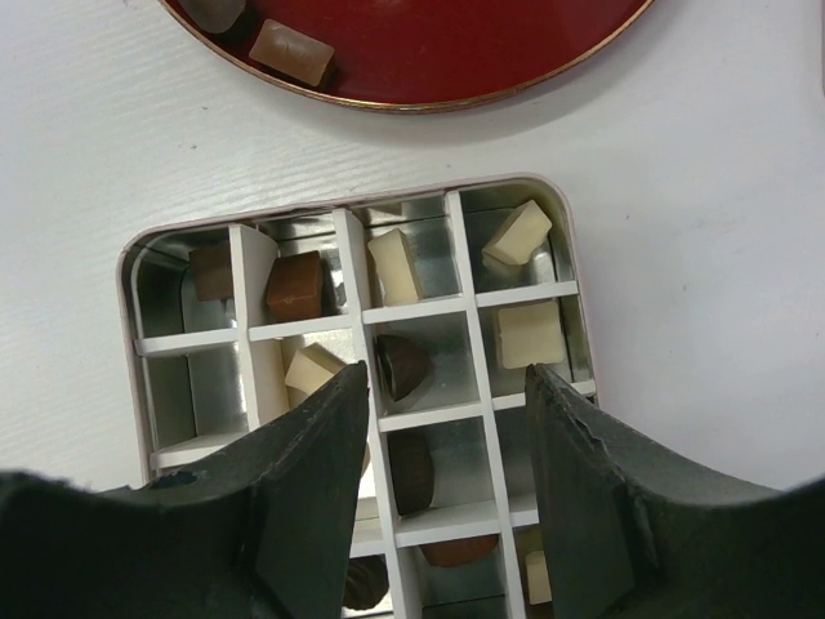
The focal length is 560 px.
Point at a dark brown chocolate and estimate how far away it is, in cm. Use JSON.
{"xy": [295, 280], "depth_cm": 24.2}
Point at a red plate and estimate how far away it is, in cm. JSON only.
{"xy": [432, 54], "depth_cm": 27.6}
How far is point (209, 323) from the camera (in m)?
0.27
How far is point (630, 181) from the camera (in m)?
0.28
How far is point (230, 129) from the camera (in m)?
0.28
